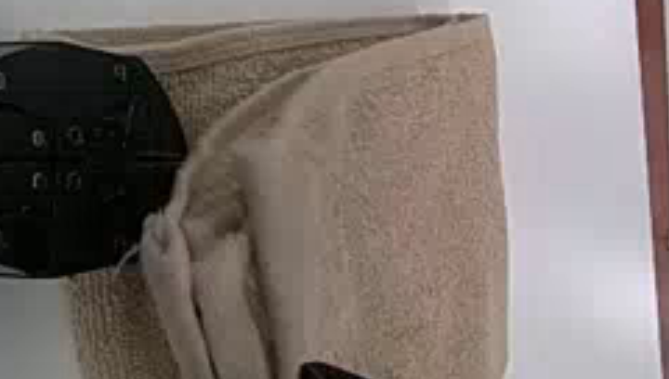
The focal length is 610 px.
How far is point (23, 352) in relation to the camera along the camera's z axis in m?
0.192

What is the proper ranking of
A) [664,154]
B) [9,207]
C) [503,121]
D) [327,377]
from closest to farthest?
[9,207], [327,377], [503,121], [664,154]

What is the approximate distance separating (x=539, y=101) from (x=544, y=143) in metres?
0.031

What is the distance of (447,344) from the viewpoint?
0.276 meters

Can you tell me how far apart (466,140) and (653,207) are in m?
3.131

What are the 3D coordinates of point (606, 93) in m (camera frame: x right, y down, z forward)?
(0.212, -0.075, 0.451)

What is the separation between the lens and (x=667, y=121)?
2929mm

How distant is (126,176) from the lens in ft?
0.550

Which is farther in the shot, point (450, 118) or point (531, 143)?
point (531, 143)

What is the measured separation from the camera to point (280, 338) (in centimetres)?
18.7

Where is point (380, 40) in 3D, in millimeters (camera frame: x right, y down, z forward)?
(19, -62, 246)

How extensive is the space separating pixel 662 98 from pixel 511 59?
2939 millimetres

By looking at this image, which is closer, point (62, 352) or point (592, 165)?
point (62, 352)

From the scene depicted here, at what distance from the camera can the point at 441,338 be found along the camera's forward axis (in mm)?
273

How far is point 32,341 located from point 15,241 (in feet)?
0.226

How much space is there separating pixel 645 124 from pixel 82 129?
3.003 meters

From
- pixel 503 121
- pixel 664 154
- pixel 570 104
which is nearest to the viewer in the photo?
pixel 503 121

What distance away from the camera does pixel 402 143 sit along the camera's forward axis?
233mm

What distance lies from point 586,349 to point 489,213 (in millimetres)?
288

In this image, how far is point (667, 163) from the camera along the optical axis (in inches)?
118.52

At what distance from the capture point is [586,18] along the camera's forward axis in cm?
41.0

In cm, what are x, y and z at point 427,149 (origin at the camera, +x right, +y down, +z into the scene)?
(3.9, -1.7, 24.4)

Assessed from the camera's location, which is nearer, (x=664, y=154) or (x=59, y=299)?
(x=59, y=299)
